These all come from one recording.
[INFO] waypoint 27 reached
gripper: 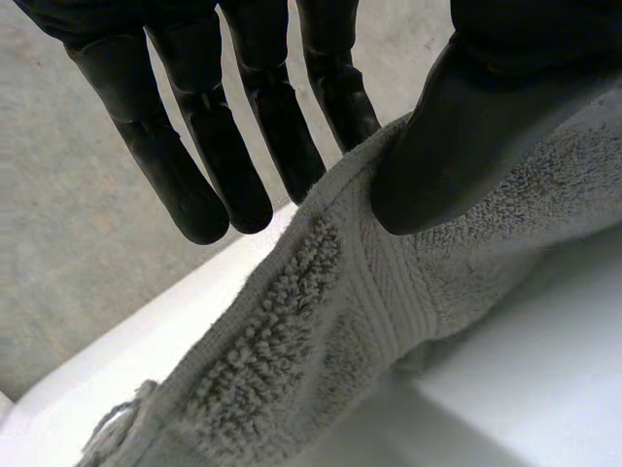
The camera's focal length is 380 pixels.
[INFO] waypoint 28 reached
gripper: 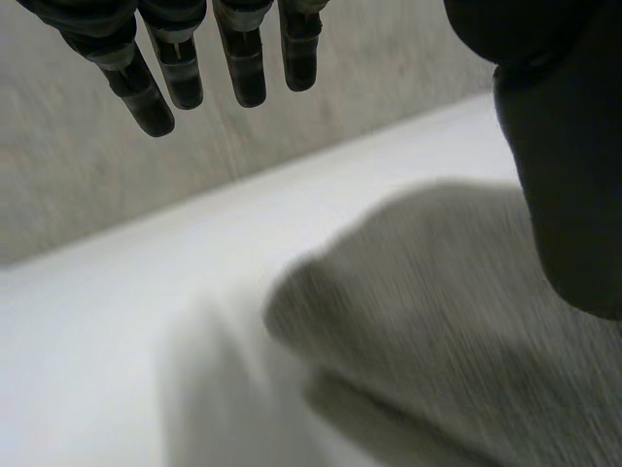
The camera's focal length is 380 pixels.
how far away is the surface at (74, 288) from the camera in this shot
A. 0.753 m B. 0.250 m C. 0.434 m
C. 0.434 m
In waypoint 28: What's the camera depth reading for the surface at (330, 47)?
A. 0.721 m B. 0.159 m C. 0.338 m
A. 0.721 m
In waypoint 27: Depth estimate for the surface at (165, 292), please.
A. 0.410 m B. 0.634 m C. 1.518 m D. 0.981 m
B. 0.634 m
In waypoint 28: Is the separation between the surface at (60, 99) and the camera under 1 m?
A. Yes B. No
A. Yes
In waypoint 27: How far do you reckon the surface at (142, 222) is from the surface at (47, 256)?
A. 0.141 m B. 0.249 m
A. 0.141 m
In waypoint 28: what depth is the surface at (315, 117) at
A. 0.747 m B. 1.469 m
A. 0.747 m
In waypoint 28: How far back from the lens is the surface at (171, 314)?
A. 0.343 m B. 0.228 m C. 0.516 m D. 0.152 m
A. 0.343 m
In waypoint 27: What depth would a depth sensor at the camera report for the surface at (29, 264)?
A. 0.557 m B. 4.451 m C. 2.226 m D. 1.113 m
A. 0.557 m
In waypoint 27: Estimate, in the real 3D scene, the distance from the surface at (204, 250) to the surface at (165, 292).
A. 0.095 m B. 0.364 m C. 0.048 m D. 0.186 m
A. 0.095 m
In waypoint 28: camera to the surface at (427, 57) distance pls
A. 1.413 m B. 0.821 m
B. 0.821 m
